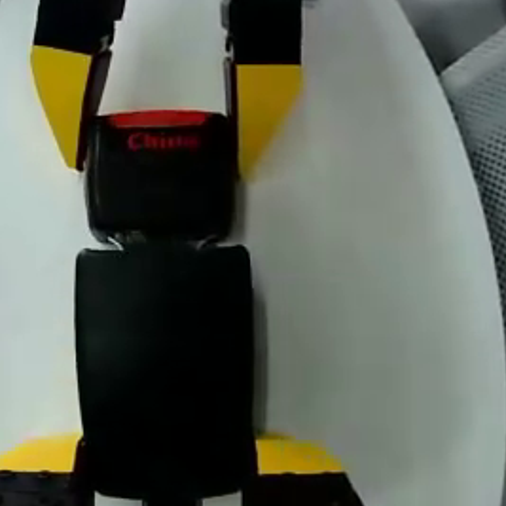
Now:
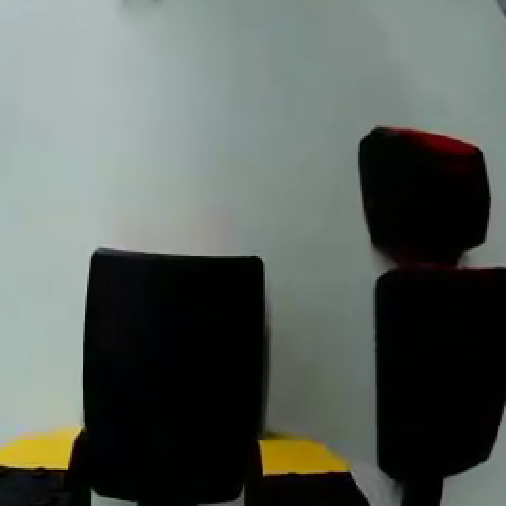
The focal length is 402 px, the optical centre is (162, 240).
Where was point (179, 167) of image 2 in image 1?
out of view
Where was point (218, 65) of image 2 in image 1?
out of view
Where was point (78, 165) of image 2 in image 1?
out of view
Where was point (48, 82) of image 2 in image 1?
out of view
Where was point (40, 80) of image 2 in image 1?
out of view
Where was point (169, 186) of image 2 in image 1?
out of view
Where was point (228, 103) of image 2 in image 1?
out of view
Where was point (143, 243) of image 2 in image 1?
out of view
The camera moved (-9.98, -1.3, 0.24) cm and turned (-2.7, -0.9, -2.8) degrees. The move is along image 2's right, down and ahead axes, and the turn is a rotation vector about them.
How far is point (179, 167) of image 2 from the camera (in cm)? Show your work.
In image 1: out of view, so can't triangulate
Depth ≈ 15.3 cm
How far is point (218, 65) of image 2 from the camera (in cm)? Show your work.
In image 1: out of view, so can't triangulate
Depth ≈ 16.6 cm
